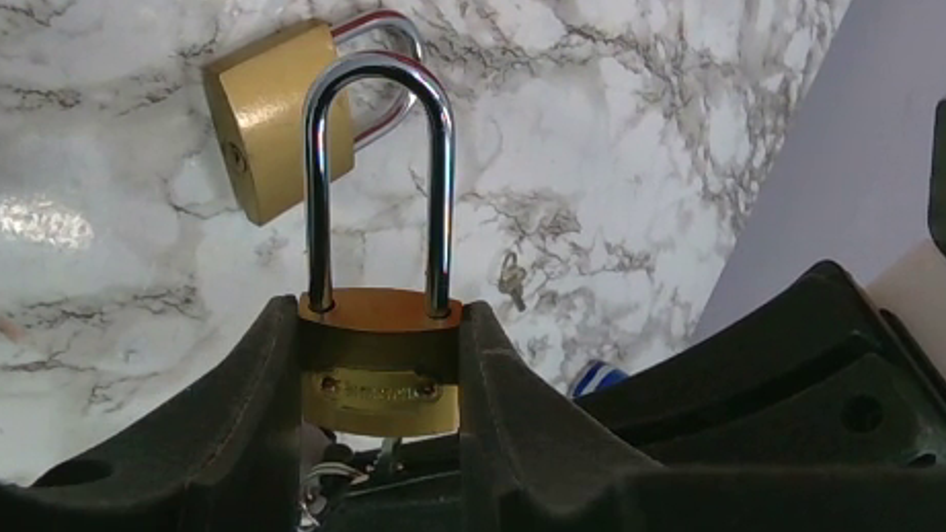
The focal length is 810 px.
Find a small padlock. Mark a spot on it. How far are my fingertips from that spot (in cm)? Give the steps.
Where the fingertips would meet: pixel (385, 316), depth ≈ 14.9 cm
Small padlock: pixel (376, 344), depth ≈ 13.9 cm
Forward = object depth − fingertip depth = 13.9 − 14.9 = -1.0 cm
Right of the fingertips ≈ -0.1 cm
Down from the fingertips ≈ 0.3 cm
Distance = √(forward² + right² + down²) = √((-1.0)² + (-0.1)² + 0.3²) = 1.0 cm
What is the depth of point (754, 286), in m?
0.77
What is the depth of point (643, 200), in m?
0.58
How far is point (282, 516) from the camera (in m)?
0.11
